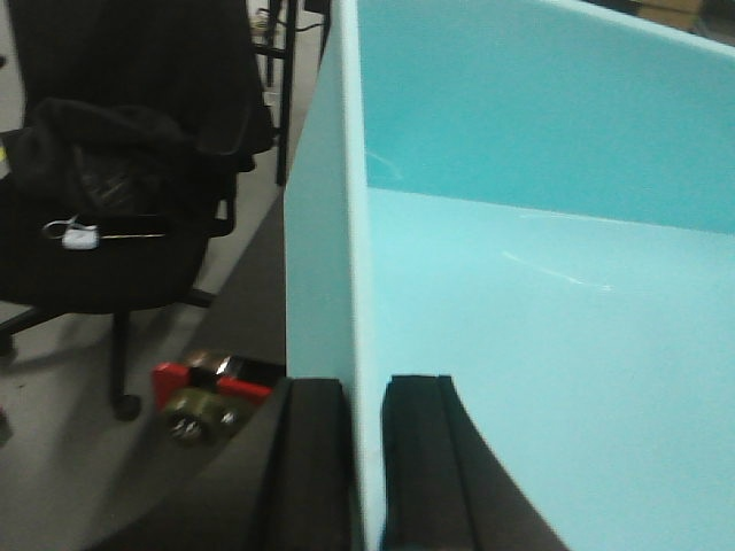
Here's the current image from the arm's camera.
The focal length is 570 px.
> Tell me the distance between the blue bin at pixel (517, 333) and the spot at (341, 145).
139 millimeters
> Depth to the spot at (362, 491), please.
90 millimeters
> camera distance: the blue bin at pixel (517, 333) less than the spot at (332, 248)?
No
